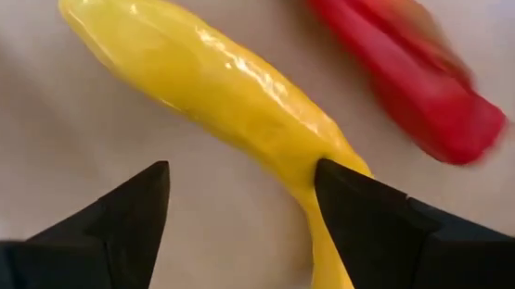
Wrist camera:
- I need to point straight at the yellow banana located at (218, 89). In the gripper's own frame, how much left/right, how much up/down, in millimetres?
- left: 10 mm; up: 30 mm
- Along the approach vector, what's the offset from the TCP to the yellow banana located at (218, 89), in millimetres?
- 11 mm
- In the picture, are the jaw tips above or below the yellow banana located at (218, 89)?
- below
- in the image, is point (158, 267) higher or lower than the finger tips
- lower
